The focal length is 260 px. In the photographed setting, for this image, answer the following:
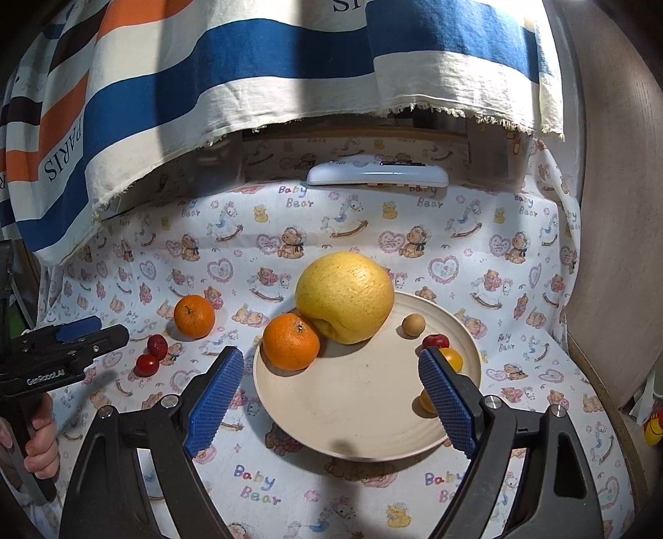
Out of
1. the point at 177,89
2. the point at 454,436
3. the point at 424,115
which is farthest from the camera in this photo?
the point at 424,115

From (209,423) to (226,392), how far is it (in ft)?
0.07

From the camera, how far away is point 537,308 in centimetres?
26.3

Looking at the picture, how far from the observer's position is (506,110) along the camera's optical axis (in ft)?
0.44

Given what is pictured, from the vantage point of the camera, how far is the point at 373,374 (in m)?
0.21

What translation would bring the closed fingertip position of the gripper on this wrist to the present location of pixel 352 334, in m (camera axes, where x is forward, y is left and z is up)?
(0.081, -0.016, -0.010)

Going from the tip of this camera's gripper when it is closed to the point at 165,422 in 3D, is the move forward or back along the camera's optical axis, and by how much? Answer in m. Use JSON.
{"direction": "back", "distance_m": 0.074}

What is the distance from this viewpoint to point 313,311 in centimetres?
21.0

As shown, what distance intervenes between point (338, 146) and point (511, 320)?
326mm

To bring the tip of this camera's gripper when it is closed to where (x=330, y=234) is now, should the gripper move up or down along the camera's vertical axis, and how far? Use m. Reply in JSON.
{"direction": "up", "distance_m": 0.083}

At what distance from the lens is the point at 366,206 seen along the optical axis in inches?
9.57

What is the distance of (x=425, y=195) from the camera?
9.23 inches

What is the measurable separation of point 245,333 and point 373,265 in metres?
0.16

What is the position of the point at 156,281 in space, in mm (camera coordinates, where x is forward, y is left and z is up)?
(308, 255, -2)

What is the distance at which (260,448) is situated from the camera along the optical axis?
153mm

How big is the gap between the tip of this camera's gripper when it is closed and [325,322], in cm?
8.3

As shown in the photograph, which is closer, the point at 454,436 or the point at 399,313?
the point at 454,436

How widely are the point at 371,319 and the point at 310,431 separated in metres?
0.10

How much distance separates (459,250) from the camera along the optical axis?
0.855ft

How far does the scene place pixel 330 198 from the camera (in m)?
0.24

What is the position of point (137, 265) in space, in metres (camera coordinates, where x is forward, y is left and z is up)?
(0.299, 0.290, 0.021)

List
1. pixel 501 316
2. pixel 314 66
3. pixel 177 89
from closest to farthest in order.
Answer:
1. pixel 177 89
2. pixel 314 66
3. pixel 501 316

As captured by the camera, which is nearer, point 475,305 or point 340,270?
point 340,270

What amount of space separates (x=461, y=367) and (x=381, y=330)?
0.306 ft

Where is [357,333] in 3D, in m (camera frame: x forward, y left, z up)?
(0.209, -0.022, -0.045)

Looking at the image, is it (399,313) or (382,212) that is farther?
(399,313)

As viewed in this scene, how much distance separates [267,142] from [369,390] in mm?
352
